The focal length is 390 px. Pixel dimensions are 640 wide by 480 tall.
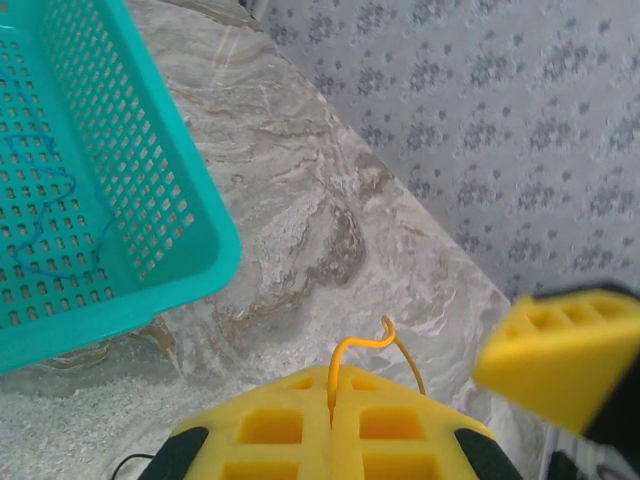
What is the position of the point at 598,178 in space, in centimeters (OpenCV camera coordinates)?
(34.8, -7.9, 49.3)

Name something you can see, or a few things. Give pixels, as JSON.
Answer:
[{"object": "blue cable", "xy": [40, 215]}, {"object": "orange cable", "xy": [365, 342]}]

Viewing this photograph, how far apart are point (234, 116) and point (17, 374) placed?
0.317 meters

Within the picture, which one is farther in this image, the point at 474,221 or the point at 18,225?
the point at 474,221

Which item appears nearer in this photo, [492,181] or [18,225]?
[18,225]

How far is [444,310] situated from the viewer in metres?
0.462

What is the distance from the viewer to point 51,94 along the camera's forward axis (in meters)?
0.322

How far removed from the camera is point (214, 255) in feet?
0.716

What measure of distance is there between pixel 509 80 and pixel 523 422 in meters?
0.416

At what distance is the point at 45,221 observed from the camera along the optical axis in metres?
0.273

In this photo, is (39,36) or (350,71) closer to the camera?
(39,36)

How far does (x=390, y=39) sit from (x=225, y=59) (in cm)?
23.8

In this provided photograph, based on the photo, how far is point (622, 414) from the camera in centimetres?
14.6

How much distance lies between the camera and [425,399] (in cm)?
7.3

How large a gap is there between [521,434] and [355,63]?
0.543 metres

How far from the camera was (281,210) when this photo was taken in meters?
0.406

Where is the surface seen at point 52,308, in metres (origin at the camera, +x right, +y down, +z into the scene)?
(-0.175, 0.044, 0.250)

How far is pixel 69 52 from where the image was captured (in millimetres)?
308
